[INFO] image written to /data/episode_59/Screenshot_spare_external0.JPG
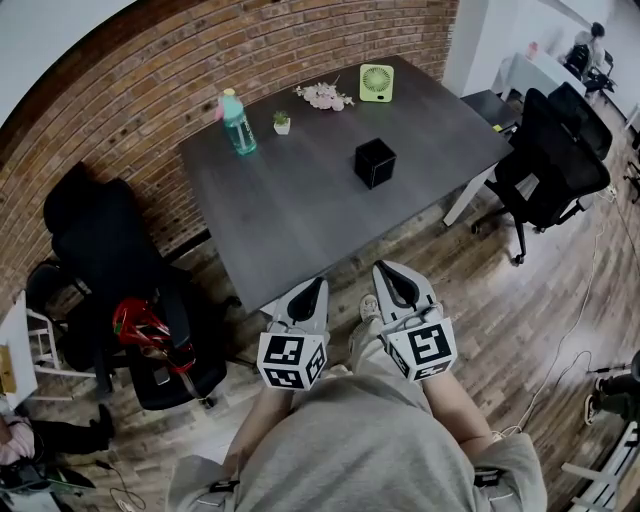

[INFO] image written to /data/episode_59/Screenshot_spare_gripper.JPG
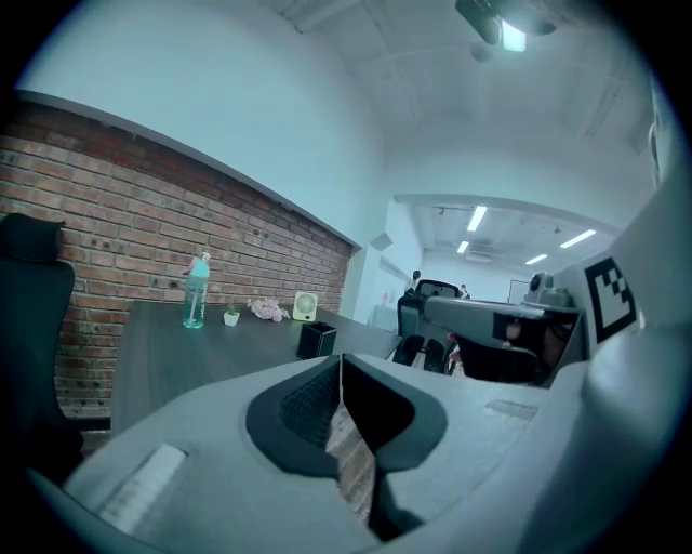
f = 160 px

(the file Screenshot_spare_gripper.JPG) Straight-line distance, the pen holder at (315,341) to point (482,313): 46.4 cm.
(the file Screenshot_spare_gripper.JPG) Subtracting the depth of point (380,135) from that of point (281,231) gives -69.0 cm.
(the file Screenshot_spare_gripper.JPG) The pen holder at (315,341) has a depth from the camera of 48.2 cm.
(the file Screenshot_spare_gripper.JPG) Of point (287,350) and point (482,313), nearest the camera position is point (482,313).
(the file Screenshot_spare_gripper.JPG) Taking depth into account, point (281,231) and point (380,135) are 189.4 cm apart.
